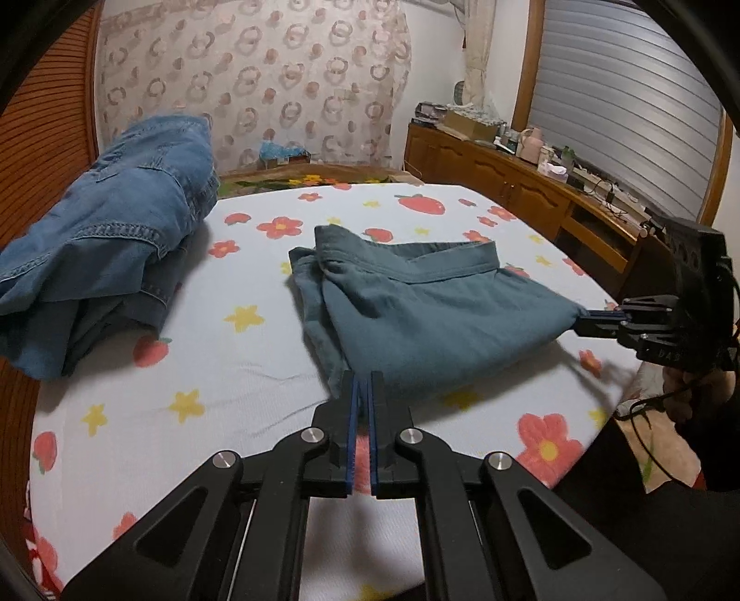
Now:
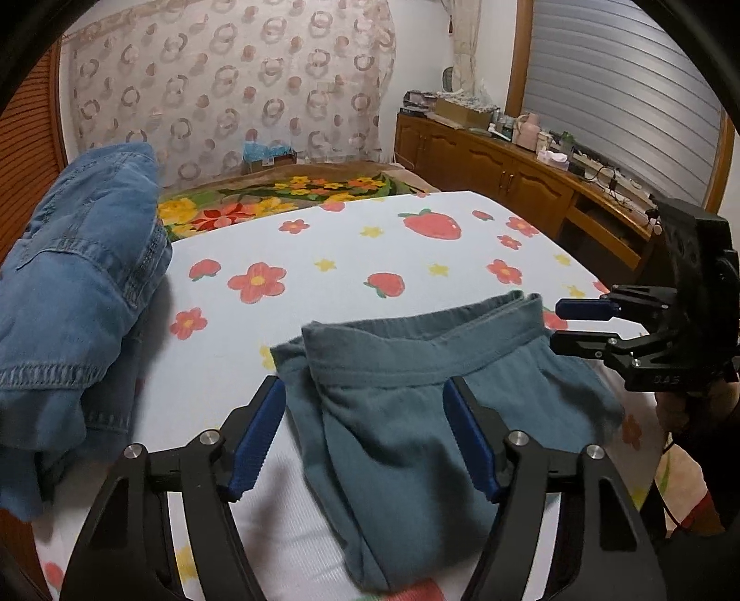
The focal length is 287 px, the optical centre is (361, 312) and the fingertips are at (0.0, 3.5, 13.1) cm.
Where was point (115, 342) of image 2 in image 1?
[179, 234]
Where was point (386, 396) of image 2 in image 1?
[367, 275]
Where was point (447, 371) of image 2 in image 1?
[414, 277]
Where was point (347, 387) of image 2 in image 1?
[341, 261]
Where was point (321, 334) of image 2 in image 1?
[327, 228]
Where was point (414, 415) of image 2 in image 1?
[388, 290]
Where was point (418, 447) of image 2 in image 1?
[389, 307]
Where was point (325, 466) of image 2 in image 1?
[320, 320]
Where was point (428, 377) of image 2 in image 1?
[399, 276]
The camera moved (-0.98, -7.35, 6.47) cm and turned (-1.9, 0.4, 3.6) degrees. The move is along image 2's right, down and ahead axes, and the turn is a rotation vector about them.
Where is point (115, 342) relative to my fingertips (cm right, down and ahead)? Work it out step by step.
Same point in image 1: (179, 234)
Lens distortion: too large to triangulate
Depth by eye ~ 11.3 cm
Right of the camera ~ -13.4 cm
Down from the camera ~ 1.7 cm
Offset = (right, down, depth) - fingertips = (-13.4, 1.7, 11.3) - (0.0, 3.5, 13.1) = (-13.4, -1.8, -1.8) cm
Is that point where the fingertips would close? no
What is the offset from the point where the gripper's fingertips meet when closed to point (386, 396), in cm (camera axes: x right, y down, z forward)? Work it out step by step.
Same point in image 1: (367, 275)
Lens distortion: small
Without the rotation = (367, 275) rotated by (1.9, -0.4, -3.6) degrees = (362, 265)
Disparity in y = 265 - 396 = -131 px
Pixels from centre = 265 - 312 = -47 px
Depth = (focal length * move down - pixels from centre * move ahead) / disparity = (287 * (-7.35) - (-47) * 6.47) / (-131) = (-2109.45 - (-304.09)) / (-131) = -1805.36 / (-131) = 13.8 cm
Right of the camera ~ 1.2 cm
Down from the camera ~ 4.2 cm
Offset = (right, down, depth) - fingertips = (1.2, 4.2, 13.8) - (0.0, 3.5, 13.1) = (1.2, 0.7, 0.7) cm
Is that point where the fingertips would close? maybe
